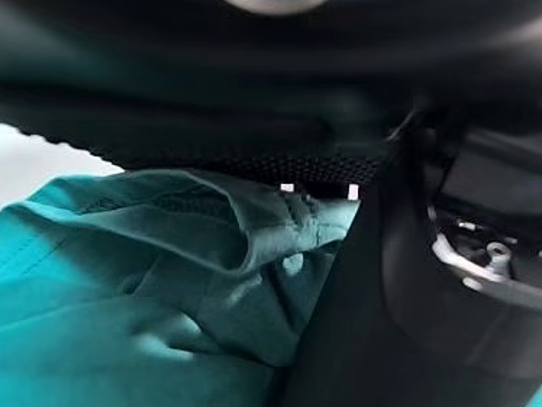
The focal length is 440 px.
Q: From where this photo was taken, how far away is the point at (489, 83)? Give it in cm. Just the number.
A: 5
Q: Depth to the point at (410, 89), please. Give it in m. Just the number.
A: 0.06
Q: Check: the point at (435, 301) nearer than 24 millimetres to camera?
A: no
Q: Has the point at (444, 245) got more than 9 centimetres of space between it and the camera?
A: no
